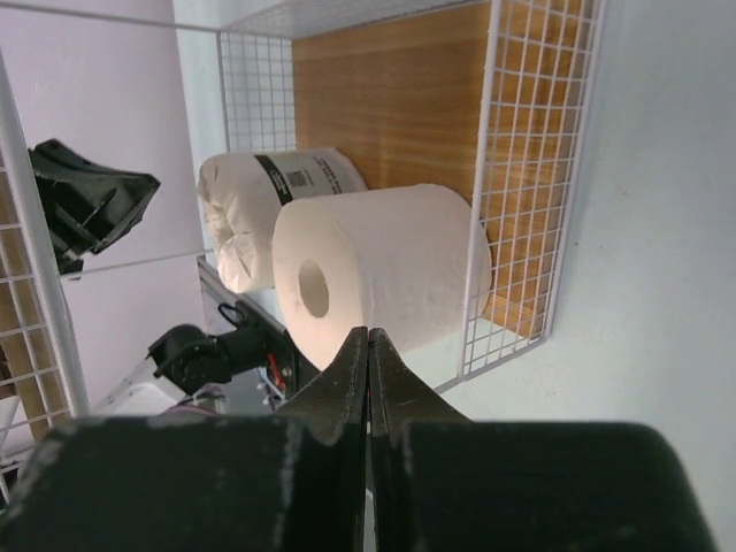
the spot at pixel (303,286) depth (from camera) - 0.29m
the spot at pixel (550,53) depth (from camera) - 0.23m
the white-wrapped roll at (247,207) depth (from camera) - 0.32m
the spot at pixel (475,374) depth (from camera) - 0.24m
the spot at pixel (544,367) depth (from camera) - 0.29m
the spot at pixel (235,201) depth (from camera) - 0.33m
